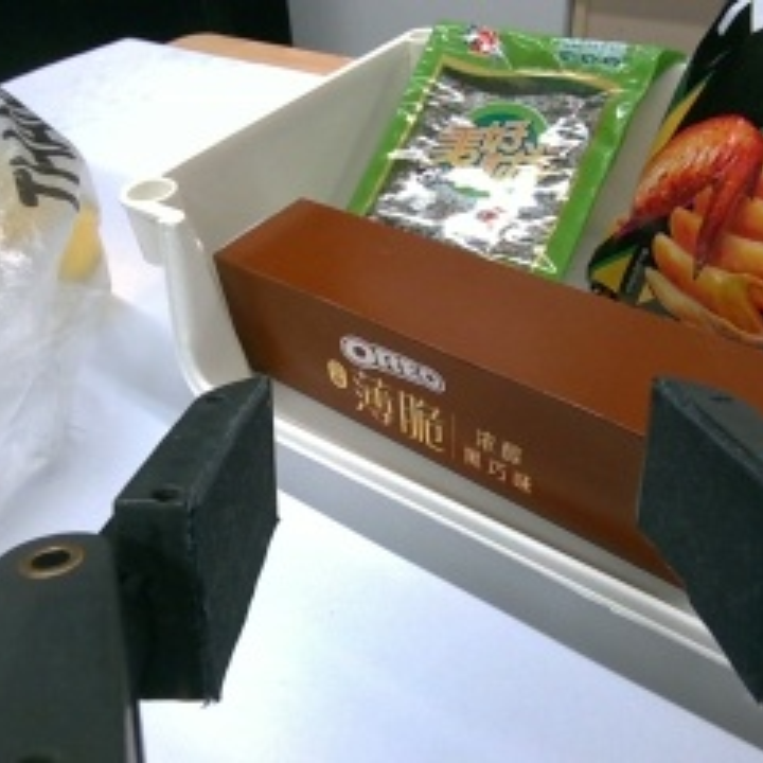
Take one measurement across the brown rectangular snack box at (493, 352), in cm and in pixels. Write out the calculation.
Physical size ~ 6.9 cm
Endpoints: (436, 463), (534, 273)
Size in pixels = sqrt((534 - 436)**2 + (463 - 273)**2) = 214 px
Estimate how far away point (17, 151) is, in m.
0.234
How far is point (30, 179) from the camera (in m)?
0.225
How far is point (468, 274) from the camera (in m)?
0.221
